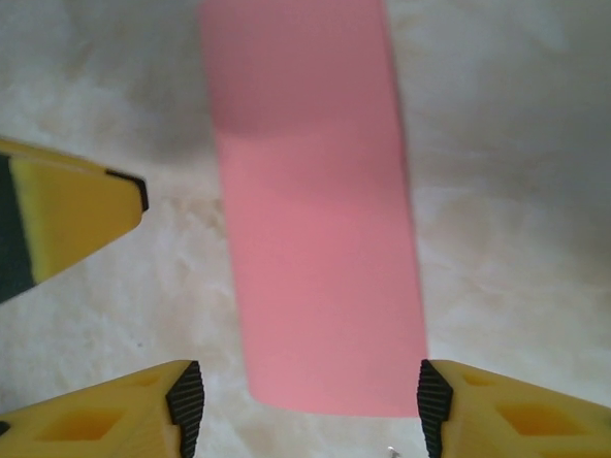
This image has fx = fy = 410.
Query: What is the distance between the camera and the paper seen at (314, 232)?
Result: 18.0cm
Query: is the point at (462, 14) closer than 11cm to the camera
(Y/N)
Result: N
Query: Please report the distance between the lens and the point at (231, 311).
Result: 21.4cm
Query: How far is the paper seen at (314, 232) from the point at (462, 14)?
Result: 10.0cm
